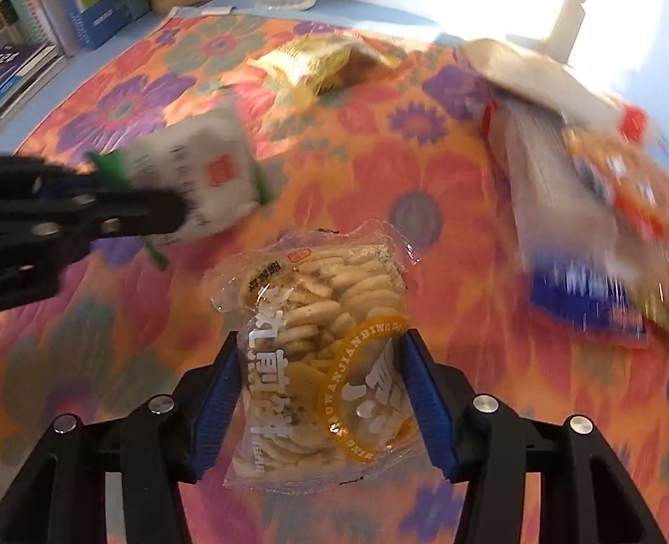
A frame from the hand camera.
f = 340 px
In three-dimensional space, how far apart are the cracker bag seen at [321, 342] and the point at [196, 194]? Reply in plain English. I'd say 8.0 cm.
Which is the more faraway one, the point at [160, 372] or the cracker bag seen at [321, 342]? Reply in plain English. The point at [160, 372] is the more distant one.
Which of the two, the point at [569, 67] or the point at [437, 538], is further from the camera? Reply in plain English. The point at [569, 67] is further.
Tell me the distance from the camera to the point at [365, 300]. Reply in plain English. 11.3 cm from the camera.
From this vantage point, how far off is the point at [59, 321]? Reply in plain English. Depth: 14.2 cm.
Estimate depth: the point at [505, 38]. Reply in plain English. The point at [505, 38] sits about 28.3 cm away.
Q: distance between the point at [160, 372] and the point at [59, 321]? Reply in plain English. Approximately 7.3 cm.
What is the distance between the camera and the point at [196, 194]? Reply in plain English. Depth: 13.3 cm.
